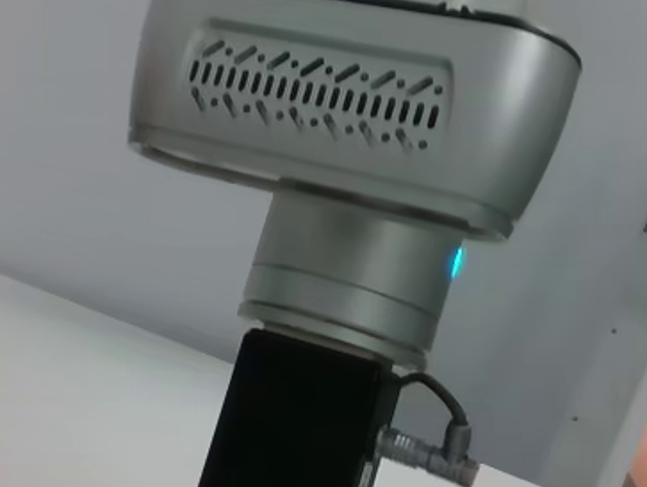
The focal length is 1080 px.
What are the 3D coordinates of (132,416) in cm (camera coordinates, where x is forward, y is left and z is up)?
(64.9, 11.5, -10.5)

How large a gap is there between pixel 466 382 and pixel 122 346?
1.032 ft

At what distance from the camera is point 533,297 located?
0.958 meters

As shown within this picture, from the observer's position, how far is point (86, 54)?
0.814 meters

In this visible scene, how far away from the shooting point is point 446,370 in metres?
0.903

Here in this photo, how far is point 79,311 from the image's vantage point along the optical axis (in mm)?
814

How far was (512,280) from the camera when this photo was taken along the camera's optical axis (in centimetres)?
92.5

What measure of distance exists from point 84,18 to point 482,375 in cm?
44.3

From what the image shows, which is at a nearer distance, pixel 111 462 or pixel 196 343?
pixel 111 462

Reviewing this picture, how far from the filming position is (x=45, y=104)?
0.823 metres

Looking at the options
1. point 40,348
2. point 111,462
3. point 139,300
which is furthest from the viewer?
point 139,300

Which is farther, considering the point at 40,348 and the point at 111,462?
the point at 40,348

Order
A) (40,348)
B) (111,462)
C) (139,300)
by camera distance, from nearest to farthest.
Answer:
(111,462)
(40,348)
(139,300)

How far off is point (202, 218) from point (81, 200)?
9.7cm

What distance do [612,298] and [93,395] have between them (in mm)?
580

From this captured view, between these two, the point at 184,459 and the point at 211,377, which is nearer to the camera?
the point at 184,459

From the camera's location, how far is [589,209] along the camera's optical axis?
975 mm

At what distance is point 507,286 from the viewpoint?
0.922 meters

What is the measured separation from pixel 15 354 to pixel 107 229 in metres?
0.181

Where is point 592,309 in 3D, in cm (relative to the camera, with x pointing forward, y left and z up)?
(104.1, -24.8, -6.1)

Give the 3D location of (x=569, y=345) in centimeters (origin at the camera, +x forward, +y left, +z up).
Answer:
(103.3, -22.6, -9.4)

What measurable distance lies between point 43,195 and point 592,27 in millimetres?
450

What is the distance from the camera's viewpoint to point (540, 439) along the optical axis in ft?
3.475
